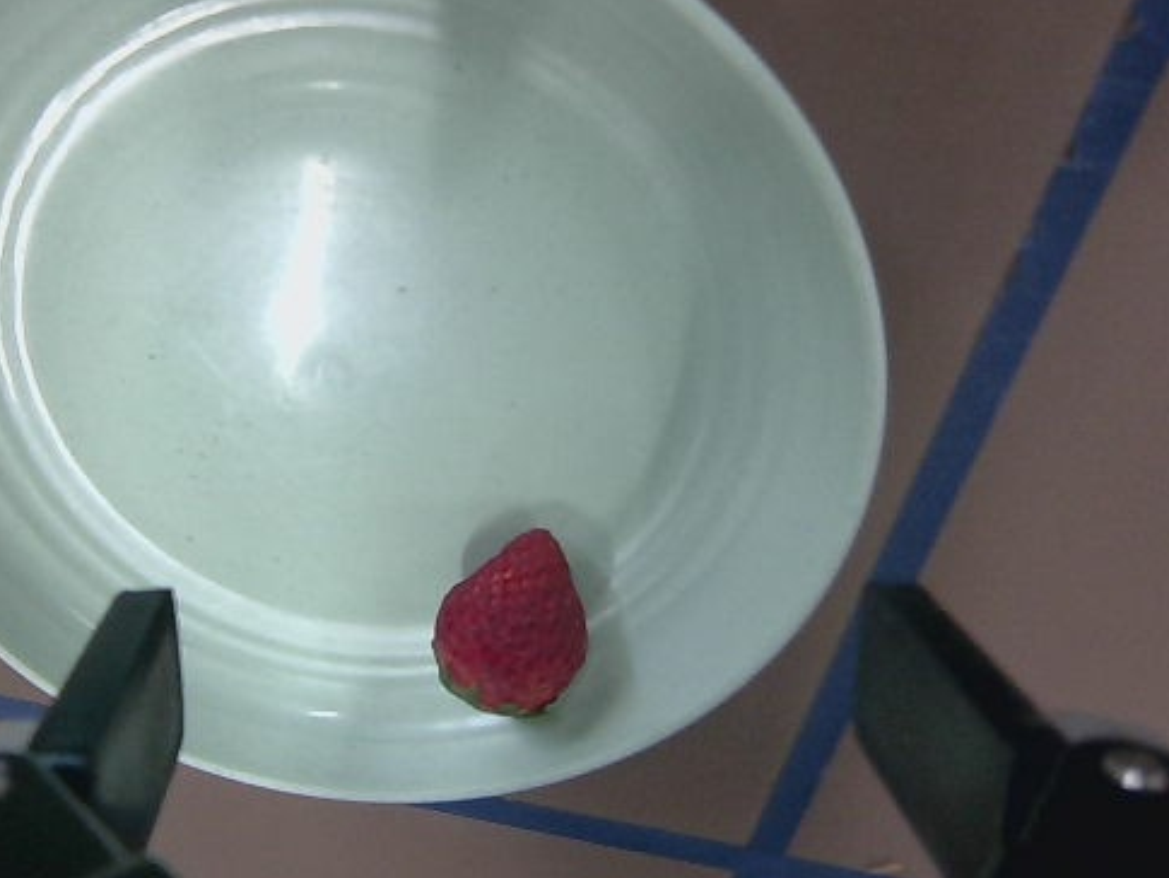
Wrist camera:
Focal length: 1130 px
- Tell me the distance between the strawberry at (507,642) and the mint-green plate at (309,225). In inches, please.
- 3.6 inches
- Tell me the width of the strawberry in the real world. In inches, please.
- 1.3 inches
